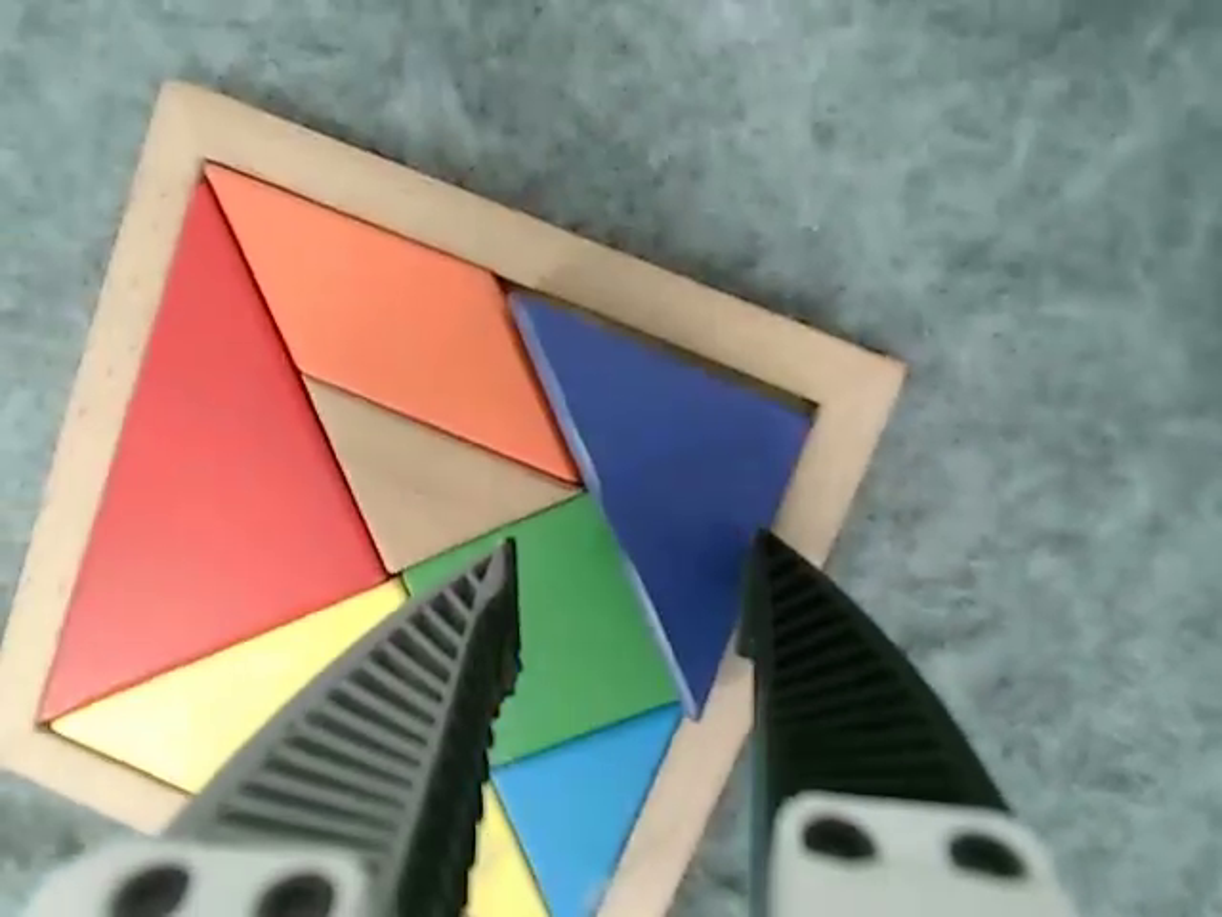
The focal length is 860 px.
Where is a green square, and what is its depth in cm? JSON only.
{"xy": [596, 673], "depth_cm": 14.1}
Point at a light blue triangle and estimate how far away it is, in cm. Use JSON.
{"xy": [569, 797], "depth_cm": 14.4}
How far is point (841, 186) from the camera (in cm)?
13.5
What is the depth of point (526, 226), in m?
0.134
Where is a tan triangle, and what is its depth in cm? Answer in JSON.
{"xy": [430, 491], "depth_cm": 13.9}
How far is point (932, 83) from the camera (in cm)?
13.2
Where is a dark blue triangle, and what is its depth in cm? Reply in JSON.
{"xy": [684, 453], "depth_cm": 13.3}
